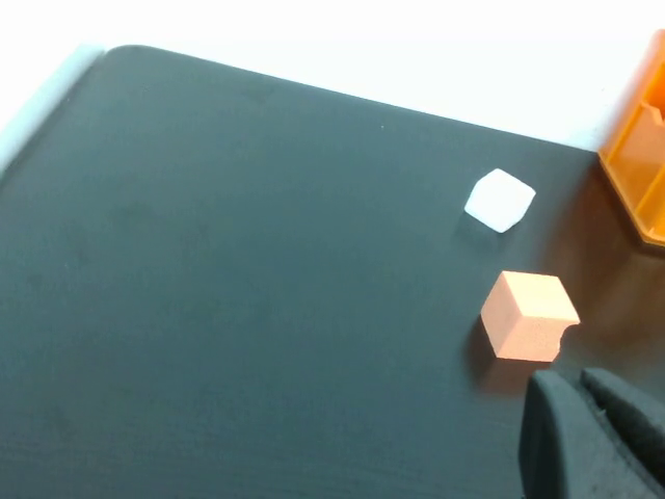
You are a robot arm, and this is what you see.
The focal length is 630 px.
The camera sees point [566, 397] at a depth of 10 centimeters.
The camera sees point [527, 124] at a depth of 64 centimeters.
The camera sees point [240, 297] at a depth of 38 centimeters.
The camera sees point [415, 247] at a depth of 45 centimeters.
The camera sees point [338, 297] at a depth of 40 centimeters.
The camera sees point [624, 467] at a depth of 8 centimeters.
